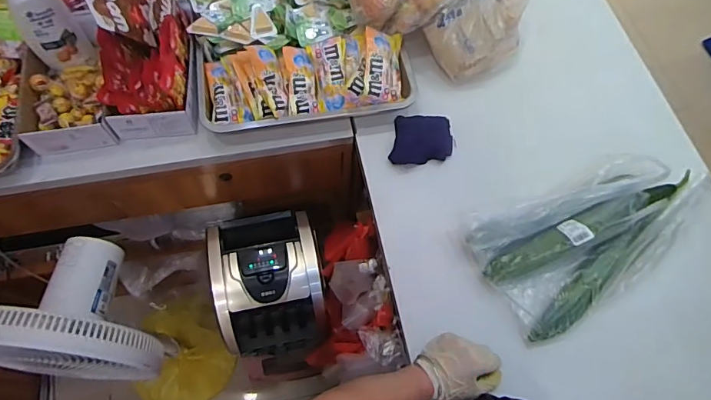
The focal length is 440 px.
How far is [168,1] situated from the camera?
77.8cm

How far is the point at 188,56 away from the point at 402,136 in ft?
1.388

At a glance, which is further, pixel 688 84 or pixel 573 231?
pixel 688 84

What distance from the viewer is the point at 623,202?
71.2 cm

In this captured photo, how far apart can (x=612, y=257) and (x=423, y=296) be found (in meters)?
0.292

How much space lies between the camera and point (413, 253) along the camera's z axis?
0.728 m

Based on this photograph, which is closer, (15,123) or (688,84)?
(15,123)

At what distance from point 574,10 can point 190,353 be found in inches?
54.92

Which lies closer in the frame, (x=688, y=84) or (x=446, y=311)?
(x=446, y=311)

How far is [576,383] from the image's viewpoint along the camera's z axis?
66.4 cm

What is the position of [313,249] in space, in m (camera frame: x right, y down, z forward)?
(-0.097, 0.112, 0.983)

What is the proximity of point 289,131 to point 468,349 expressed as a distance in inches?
19.10

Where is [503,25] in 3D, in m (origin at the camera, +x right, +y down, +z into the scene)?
(0.267, -0.319, 0.826)

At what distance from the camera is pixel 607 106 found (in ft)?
2.918

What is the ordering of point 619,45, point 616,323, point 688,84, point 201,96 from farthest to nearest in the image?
point 688,84, point 619,45, point 201,96, point 616,323

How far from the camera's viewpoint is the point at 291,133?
0.830 metres

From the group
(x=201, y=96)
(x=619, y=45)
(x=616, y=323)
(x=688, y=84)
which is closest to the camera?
(x=616, y=323)

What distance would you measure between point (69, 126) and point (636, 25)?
253.4 cm

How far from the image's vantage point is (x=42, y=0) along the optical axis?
2.329 feet

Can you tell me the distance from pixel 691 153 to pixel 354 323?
686mm

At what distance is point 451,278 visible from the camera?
721 millimetres

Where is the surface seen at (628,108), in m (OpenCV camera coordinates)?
(0.522, -0.174, 0.879)

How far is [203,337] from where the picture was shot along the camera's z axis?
1397mm
